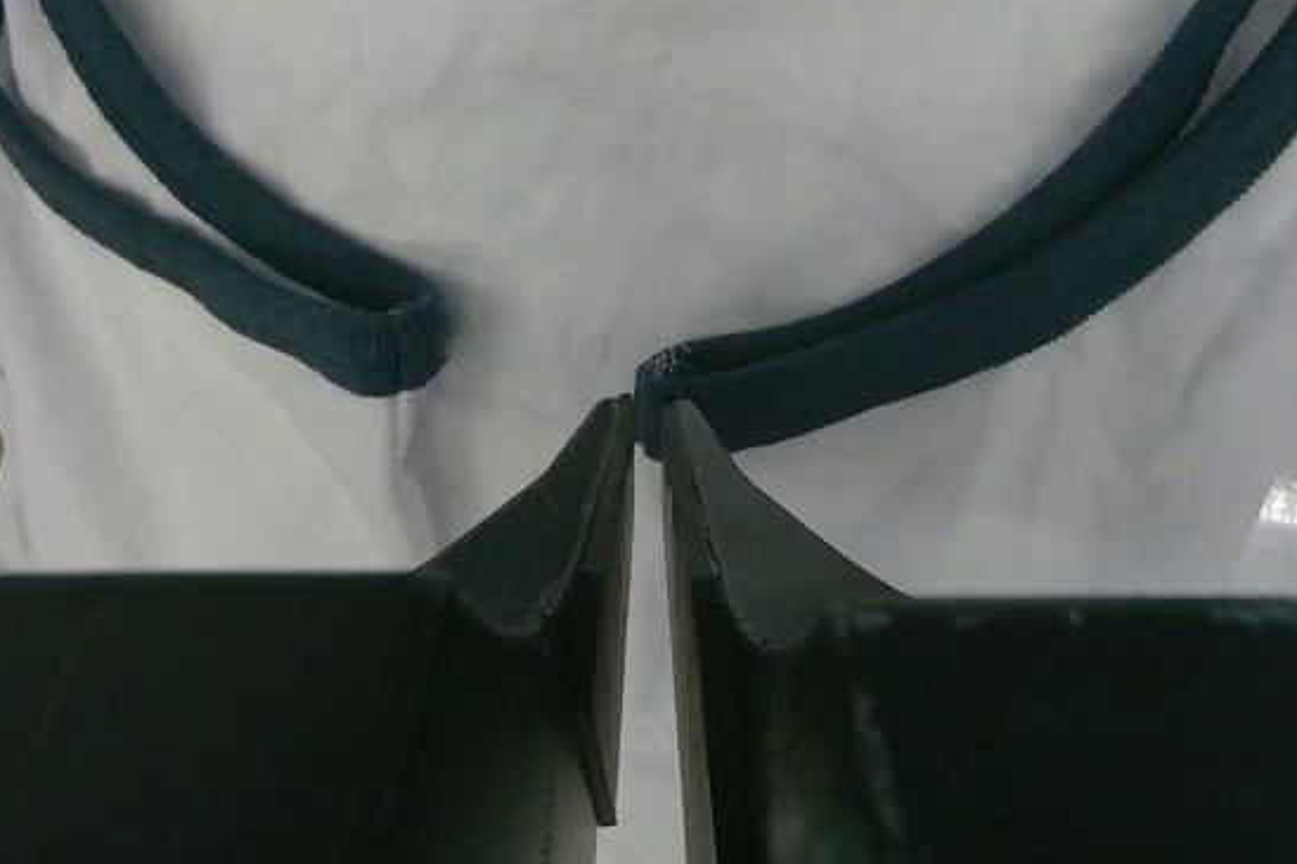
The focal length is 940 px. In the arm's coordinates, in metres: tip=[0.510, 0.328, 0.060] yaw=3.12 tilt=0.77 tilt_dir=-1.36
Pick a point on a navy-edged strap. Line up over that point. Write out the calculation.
Navy-edged strap: at (346, 308)
Where the gripper would land: (682, 382)
Error right in the image: about -0.061 m
Error up in the image: about 0.014 m
Image right, in the arm's axes = (cos(yaw), sin(yaw)) = (cos(3.12), sin(3.12)) = (-1.000, 0.022)
Image up, in the arm's axes = (-sin(yaw), cos(yaw)) = (-0.022, -1.000)
Move = error right * image right + error up * image up = -0.061 * (-1.000, 0.022) + 0.014 * (-0.022, -1.000) = (0.061, -0.015) m
Goal = tip + move = (0.510, 0.328) + (0.061, -0.015) = (0.571, 0.313) m
Distance to move = sqrt(0.061^2 + (-0.015)^2) = 0.063 m
Already lined up (within 0.02 m)? 0.063 >= 0.02, so no
